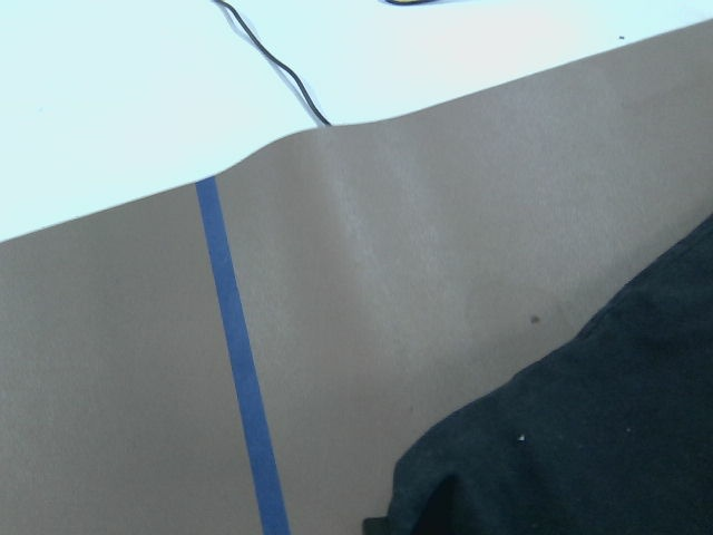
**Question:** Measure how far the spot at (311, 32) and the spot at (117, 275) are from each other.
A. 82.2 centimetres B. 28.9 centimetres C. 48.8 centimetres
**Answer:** B. 28.9 centimetres

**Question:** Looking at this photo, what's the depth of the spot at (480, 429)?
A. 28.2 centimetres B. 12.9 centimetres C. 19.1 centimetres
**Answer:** C. 19.1 centimetres

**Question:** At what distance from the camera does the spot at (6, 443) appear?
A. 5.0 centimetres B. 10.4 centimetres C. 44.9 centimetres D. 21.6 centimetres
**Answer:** D. 21.6 centimetres

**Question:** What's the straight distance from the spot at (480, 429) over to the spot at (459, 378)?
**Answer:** 2.2 centimetres

